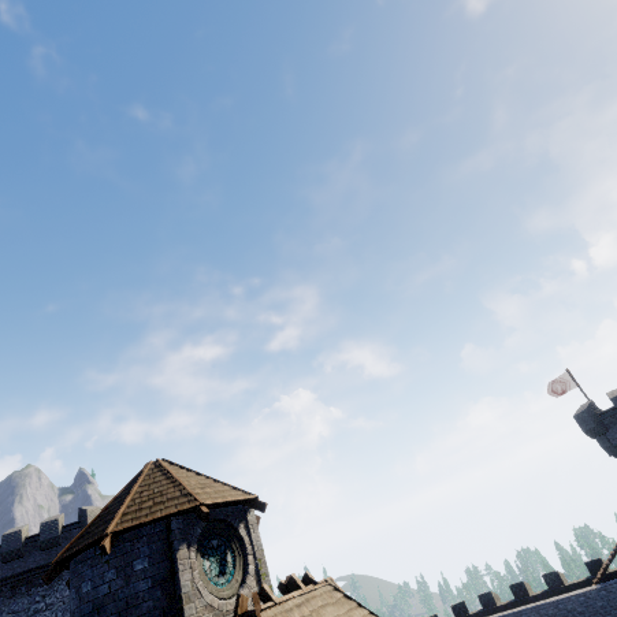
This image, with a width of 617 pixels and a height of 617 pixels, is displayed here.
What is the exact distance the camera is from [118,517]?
41.3ft

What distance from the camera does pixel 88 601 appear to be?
11992 millimetres

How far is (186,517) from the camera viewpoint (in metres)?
13.0

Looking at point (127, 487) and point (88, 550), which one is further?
point (127, 487)

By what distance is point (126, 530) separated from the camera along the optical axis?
39.7 feet

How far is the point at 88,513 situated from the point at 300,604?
96.1 ft

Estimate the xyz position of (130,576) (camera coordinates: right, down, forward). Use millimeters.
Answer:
(-4653, 6859, 11872)

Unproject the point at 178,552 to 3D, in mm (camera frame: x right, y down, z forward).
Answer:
(-3497, 6374, 12143)

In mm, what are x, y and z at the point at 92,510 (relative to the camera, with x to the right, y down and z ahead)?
(-16737, 15345, 34640)

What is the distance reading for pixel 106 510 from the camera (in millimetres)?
14001

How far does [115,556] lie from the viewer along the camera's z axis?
1214 centimetres

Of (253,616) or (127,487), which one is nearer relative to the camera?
(253,616)

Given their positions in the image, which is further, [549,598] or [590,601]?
[549,598]

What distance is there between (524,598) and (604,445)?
643 inches

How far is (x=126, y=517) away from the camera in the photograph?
1254 centimetres

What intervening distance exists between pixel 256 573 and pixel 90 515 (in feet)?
86.9

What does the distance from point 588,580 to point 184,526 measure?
127 feet

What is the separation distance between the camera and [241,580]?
537 inches

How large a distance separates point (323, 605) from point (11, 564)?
104 ft

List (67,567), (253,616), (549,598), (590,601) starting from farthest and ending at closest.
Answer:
(549,598)
(590,601)
(67,567)
(253,616)

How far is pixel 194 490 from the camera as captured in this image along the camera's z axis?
44.9ft

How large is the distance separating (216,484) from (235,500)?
1.26m

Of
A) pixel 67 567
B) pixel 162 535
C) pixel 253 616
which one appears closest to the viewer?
pixel 253 616
